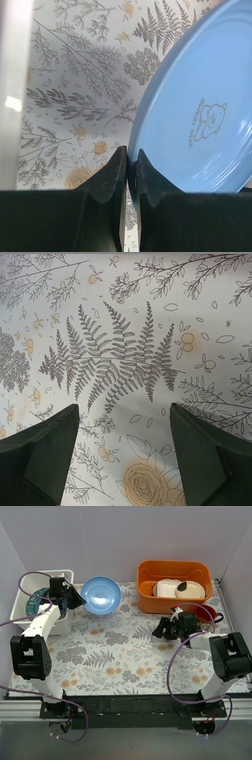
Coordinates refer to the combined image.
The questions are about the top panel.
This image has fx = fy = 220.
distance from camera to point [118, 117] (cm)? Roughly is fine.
33
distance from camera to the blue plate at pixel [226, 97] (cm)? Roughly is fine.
18
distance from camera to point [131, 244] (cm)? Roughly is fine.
36
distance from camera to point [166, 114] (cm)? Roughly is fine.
15
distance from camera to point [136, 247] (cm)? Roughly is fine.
37
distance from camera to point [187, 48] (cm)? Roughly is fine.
10
